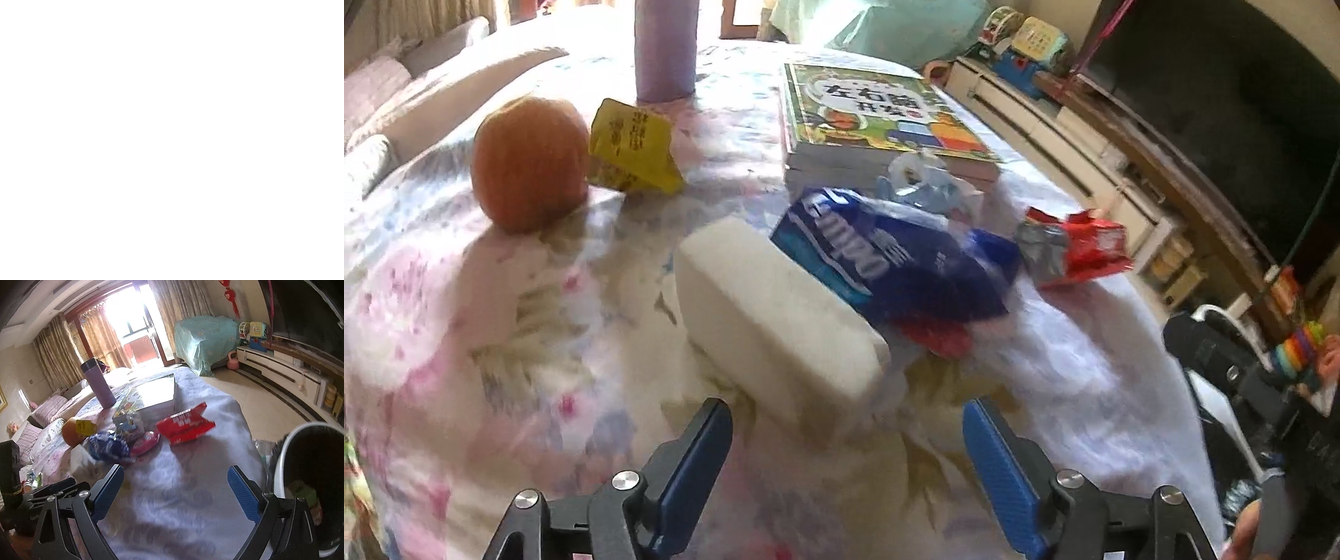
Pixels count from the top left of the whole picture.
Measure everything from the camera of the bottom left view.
**Question:** Verify: the spot at pixel x=218, y=370 has smaller depth from the camera than the red wrapper at x=186, y=424.
**Answer:** no

**Question:** the depth at the covered chair at x=204, y=341? Tell me briefly.
**Answer:** Its depth is about 132.4 cm.

**Question:** The small pink wrapper at x=146, y=443 further away than the white trash bin at x=278, y=475?
**Answer:** yes

**Question:** closer to camera: the TV stand at x=280, y=370 or the cloth at x=193, y=507? Tell me briefly.
**Answer:** The cloth is nearer the lens.

**Question:** Can you tell how far the spot at pixel x=167, y=362 is from the camera? Tell me briefly.
**Answer:** The camera is 233.5 cm from the spot at pixel x=167, y=362.

**Question:** Which is the closer of the two, the spot at pixel x=207, y=384 or the spot at pixel x=157, y=492? Tell me briefly.
**Answer:** Pretty sure it's the spot at pixel x=157, y=492.

